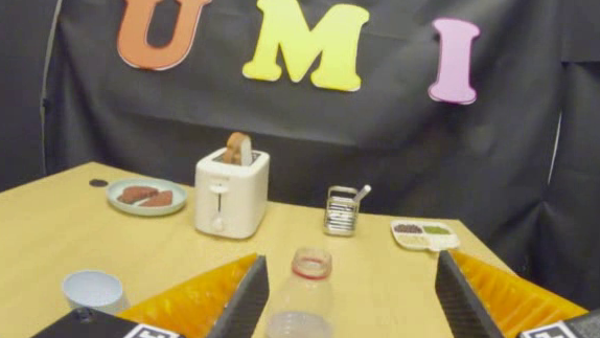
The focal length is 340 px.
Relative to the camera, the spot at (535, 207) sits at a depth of 940 mm.
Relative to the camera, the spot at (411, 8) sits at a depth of 902 mm.
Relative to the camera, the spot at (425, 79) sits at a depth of 908 mm.
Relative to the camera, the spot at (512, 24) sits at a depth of 851 mm.
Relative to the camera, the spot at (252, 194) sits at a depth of 658 mm.
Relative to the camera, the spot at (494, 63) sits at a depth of 890 mm.
